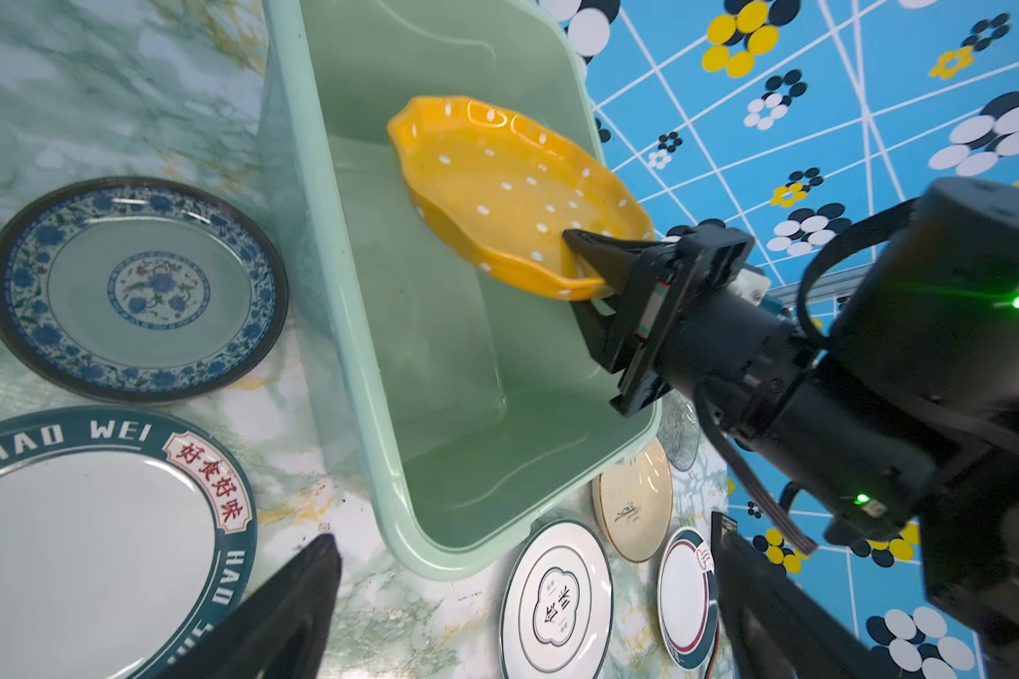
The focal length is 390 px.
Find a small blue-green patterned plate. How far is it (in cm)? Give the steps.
Location: (134, 280)
Endpoints: (136, 177), (136, 402)
Size in pixels = 402 − 177 = 225 px
Actual size ≈ 14.9 cm
Depth = focal length × actual size ÷ size in pixels = 390 × 14.9 ÷ 225 = 25.8 cm
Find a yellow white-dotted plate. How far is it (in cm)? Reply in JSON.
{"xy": [503, 184], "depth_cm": 28.3}
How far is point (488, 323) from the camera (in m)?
0.48
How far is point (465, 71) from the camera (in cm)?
36.6
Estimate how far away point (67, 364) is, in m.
0.25
